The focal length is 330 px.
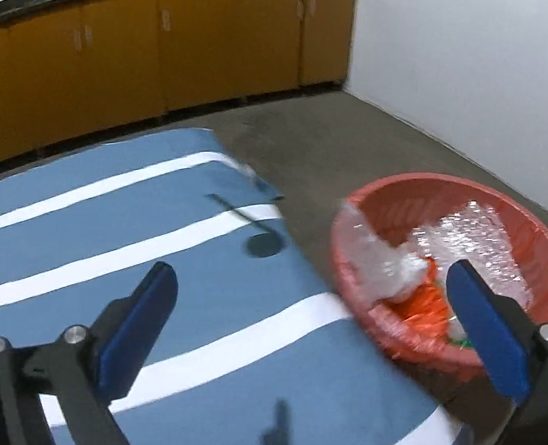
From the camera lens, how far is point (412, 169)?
1.31m

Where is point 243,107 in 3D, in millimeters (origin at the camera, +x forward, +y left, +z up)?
(1777, 180, 643)

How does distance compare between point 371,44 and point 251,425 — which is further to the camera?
point 371,44

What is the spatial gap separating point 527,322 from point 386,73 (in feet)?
6.18

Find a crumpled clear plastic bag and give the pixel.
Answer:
(379, 264)

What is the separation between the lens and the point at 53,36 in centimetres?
104.4

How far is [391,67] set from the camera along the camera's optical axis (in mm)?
1592

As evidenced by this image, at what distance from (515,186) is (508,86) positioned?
45.1 centimetres

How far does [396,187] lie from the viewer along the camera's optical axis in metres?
0.39

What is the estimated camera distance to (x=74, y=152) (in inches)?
56.26

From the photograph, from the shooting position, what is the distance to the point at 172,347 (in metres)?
0.22

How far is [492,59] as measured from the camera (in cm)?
103.8

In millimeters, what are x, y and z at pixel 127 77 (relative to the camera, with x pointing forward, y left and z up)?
(1358, 724, 660)

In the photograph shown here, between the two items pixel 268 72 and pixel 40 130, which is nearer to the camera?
pixel 40 130

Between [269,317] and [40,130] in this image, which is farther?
[40,130]

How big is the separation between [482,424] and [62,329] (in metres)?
0.78

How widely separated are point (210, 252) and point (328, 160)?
1149mm

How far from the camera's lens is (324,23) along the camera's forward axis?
5.325 feet
